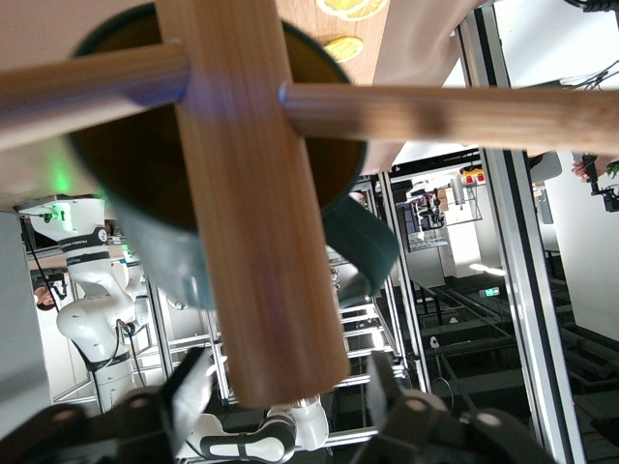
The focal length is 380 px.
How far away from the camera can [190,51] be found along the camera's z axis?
0.067 m

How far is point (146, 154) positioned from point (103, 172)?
11 mm

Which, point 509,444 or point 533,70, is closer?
point 509,444

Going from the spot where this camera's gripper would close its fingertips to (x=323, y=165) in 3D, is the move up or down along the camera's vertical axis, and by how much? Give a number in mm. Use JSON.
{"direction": "up", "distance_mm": 81}

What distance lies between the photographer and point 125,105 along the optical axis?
0.062m

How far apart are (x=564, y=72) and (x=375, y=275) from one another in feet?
3.308

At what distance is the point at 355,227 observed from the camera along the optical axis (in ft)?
0.400

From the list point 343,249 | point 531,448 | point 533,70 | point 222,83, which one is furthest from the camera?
point 533,70

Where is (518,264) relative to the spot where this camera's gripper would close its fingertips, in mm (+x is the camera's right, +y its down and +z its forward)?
(274, -26, 312)

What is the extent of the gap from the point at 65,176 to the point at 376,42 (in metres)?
0.752

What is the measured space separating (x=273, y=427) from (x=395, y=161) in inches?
43.40

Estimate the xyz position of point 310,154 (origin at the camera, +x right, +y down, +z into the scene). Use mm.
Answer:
(0, -22, 103)

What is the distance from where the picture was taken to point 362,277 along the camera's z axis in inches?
5.17

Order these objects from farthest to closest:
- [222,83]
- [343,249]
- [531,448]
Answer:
[343,249], [531,448], [222,83]

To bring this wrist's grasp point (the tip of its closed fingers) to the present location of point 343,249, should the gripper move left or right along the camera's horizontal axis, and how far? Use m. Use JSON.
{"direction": "right", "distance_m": 0.021}

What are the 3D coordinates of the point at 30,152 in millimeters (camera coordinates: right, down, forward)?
(-507, -151, 667)

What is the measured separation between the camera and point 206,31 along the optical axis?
0.217 feet

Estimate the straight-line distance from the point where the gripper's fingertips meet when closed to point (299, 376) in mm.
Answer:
106

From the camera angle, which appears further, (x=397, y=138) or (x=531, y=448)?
(x=531, y=448)

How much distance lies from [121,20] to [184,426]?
0.124 metres

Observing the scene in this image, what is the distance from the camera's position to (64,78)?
0.056 m

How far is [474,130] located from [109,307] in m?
1.179

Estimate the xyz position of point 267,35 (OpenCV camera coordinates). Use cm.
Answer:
(-0.8, -3.7, 6.9)

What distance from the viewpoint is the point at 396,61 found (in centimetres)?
58.5

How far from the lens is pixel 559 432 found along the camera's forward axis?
479 mm

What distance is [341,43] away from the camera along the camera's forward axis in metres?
0.473

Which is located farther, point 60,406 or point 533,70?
point 533,70
